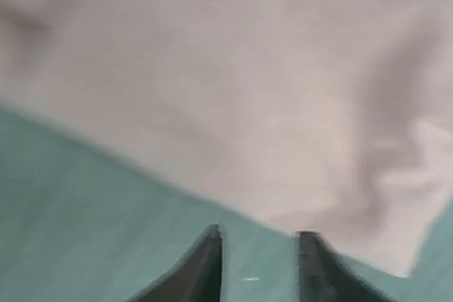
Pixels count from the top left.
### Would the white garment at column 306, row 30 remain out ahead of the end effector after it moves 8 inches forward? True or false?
false

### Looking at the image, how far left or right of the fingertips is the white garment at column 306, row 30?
1.6 centimetres right, approximately.

